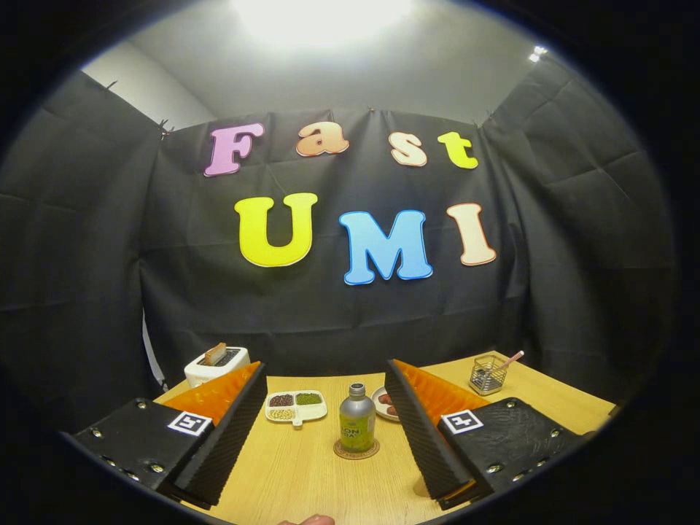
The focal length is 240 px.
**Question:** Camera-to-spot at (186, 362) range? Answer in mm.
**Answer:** 691

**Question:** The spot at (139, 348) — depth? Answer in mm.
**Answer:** 598

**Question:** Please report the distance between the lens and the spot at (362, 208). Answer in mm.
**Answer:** 869

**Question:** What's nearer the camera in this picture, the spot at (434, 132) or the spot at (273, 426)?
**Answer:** spot at (273, 426)

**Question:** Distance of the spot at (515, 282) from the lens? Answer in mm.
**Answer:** 846

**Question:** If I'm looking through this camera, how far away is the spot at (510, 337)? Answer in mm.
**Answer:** 811

